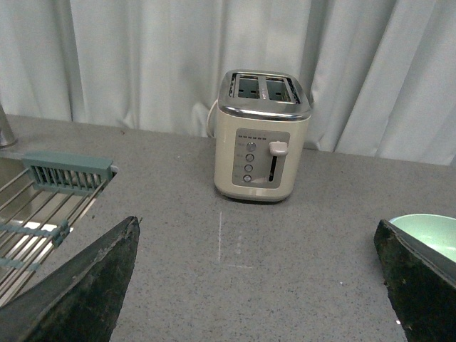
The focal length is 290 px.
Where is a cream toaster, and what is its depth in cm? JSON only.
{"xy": [263, 114], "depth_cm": 42.5}
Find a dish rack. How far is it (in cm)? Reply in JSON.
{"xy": [45, 202], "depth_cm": 58.4}
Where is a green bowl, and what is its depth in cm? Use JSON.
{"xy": [434, 231], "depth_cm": 43.8}
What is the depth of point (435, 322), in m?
0.073
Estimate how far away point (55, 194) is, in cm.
61.6
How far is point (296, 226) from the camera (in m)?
0.487
